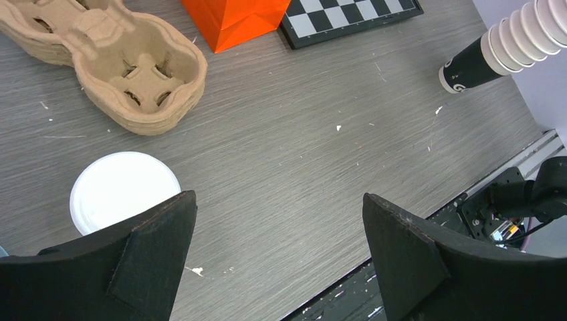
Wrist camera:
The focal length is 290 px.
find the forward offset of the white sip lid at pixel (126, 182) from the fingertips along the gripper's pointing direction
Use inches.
2.9
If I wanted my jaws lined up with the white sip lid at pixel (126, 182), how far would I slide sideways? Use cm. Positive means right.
-14.1
